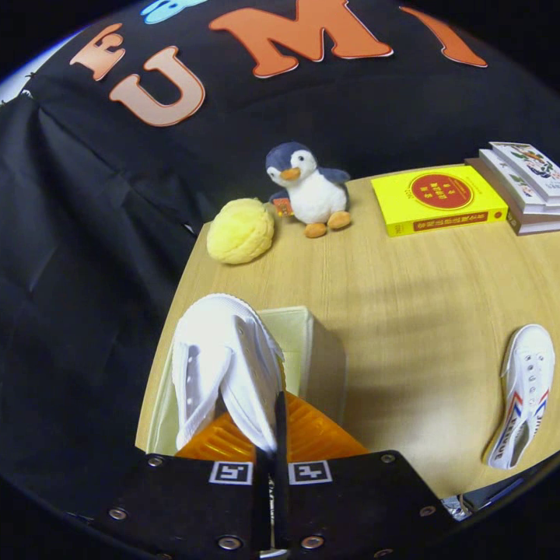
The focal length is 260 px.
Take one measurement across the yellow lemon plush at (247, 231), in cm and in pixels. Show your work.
Actual span ≈ 13.9 cm
Opposite edges: (208, 231), (273, 231)
Apparent span = 273 - 208 = 65 px
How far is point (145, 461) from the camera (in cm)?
6.0
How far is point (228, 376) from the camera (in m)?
0.115
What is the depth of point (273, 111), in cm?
48.2
